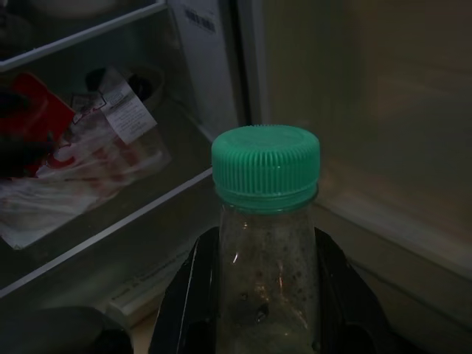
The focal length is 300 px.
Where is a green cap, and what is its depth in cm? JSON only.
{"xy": [266, 165], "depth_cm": 6.8}
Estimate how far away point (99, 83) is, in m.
0.56
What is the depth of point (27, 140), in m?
0.43
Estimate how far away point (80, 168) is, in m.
0.47
